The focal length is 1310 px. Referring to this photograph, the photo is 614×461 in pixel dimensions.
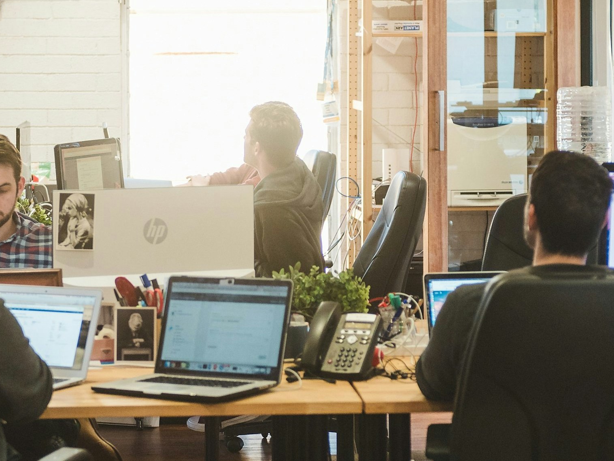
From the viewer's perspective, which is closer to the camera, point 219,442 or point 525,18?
point 219,442

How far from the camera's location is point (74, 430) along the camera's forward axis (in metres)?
2.93

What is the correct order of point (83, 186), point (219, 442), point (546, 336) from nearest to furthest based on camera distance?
point (546, 336), point (83, 186), point (219, 442)

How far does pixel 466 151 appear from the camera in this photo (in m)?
6.30

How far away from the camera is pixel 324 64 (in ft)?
24.7

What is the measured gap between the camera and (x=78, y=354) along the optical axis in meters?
2.89

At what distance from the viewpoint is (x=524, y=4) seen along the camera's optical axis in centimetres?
622

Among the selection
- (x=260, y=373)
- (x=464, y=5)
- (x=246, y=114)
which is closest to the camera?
(x=260, y=373)

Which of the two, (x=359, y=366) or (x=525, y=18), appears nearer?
(x=359, y=366)

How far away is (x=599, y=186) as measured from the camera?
2.44m

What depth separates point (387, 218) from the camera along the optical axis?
474cm

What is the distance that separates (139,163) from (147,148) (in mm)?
93

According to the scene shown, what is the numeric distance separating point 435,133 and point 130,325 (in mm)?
3319

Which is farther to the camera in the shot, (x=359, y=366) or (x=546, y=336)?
(x=359, y=366)

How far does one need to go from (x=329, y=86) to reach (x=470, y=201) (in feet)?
4.51

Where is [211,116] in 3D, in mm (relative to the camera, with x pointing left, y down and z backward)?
(544, -651, -7591)

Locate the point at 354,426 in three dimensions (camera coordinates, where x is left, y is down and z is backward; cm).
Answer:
(-12, 50, -333)

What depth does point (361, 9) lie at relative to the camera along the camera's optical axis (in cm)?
691

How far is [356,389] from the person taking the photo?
275 cm

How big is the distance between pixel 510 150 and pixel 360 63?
1131 mm

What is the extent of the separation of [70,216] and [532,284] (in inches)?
54.1

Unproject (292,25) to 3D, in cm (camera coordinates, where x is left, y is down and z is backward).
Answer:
(8, -117, -758)

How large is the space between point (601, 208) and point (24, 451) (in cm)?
129
